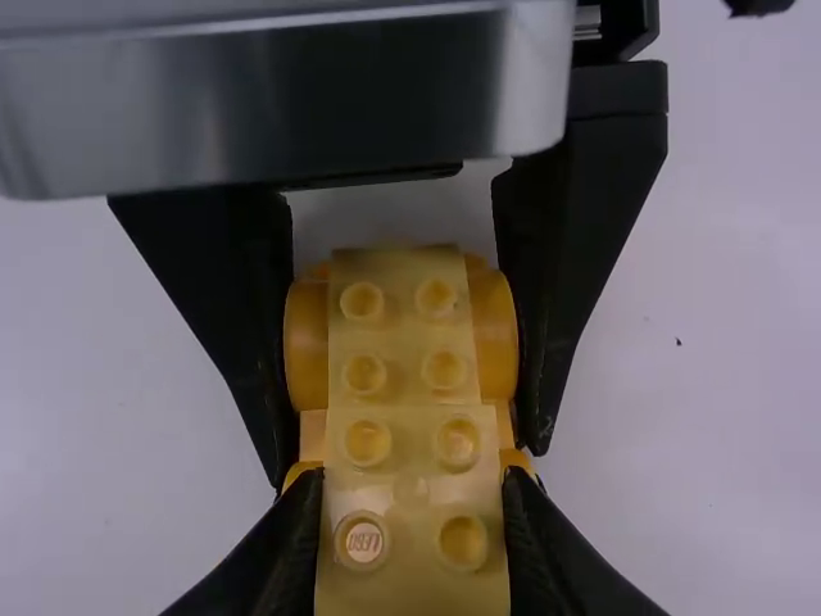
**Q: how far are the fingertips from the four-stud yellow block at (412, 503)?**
0.9 cm

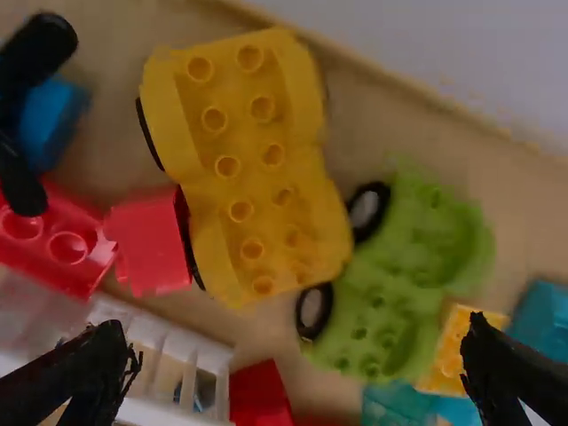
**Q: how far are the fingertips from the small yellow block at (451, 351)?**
11.7 cm

